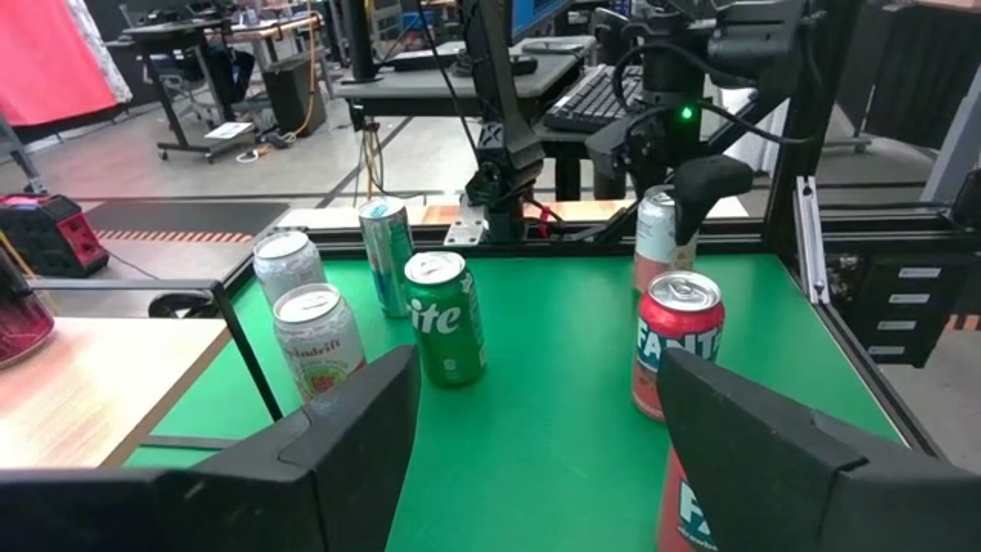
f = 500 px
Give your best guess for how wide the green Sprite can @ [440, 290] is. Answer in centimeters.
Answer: 6.1
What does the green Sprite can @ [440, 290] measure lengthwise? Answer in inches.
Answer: 5.1
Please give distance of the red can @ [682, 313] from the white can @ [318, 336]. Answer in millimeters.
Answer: 288
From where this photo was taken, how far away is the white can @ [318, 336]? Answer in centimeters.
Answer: 40.5
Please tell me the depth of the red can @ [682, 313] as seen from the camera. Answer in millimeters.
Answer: 372
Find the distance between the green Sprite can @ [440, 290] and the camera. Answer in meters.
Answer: 0.430
